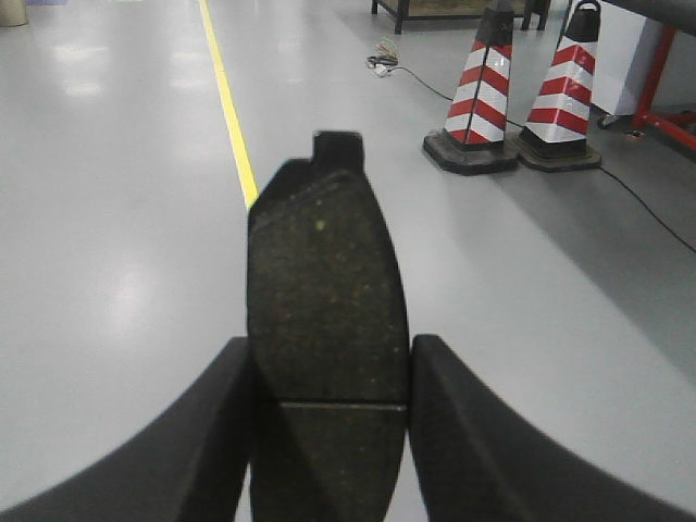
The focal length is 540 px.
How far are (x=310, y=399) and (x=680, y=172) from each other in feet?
8.860

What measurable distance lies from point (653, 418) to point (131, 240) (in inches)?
62.61

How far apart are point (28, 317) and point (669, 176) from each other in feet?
8.106

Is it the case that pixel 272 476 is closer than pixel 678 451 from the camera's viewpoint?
Yes

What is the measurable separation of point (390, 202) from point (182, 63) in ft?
6.342

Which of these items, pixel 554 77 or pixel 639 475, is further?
pixel 554 77

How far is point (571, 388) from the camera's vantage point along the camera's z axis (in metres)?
1.368

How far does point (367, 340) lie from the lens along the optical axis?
0.123m

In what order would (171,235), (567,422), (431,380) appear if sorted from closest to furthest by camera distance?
(431,380), (567,422), (171,235)

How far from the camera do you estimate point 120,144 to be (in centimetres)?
238.1

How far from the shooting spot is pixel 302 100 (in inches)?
114.24

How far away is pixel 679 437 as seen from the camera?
4.140 feet

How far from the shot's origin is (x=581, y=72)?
2.214 meters

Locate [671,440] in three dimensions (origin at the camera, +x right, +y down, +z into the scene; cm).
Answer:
(78.9, 47.3, 125.5)

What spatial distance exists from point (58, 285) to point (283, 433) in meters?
1.700

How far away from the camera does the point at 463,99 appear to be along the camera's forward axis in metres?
2.282

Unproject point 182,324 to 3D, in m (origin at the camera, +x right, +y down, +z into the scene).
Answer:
(-0.420, 0.240, 1.496)

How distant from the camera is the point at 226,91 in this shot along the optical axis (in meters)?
2.946

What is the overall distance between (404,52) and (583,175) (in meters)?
1.809

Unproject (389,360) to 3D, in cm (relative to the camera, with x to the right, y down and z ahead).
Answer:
(1.3, 2.8, 12.4)

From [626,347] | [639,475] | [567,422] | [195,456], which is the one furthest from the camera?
[626,347]

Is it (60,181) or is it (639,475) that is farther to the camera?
(60,181)

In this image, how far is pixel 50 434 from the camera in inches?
47.74
